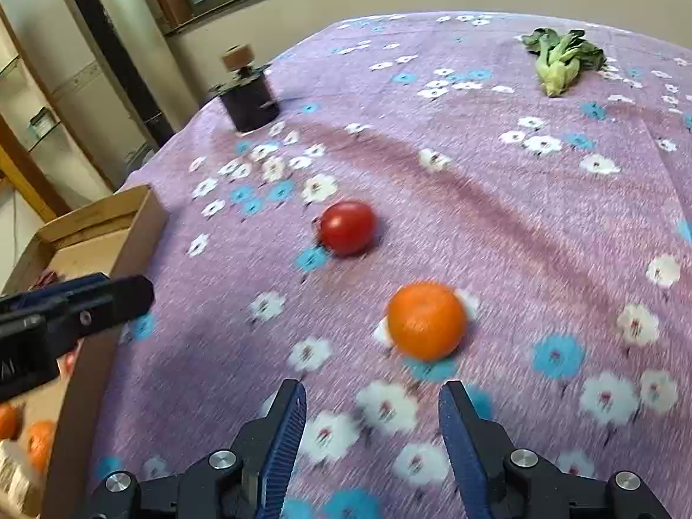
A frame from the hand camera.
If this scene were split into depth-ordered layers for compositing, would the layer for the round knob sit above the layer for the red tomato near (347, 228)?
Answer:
No
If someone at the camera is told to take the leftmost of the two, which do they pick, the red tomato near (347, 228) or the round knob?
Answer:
The round knob
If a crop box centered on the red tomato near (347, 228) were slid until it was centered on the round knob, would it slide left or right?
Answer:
Left
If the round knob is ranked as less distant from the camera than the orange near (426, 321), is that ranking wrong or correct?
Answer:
Wrong
